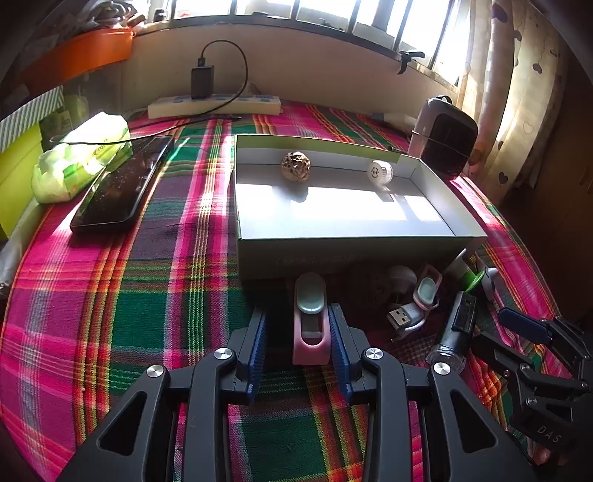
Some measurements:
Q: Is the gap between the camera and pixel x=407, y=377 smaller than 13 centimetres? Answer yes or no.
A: yes
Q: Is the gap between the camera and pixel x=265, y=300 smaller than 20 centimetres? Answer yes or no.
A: yes
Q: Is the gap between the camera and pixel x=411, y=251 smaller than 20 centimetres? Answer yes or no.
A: yes
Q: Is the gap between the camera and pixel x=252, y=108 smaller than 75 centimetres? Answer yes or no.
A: yes
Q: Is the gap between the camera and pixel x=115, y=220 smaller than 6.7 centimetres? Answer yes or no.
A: no
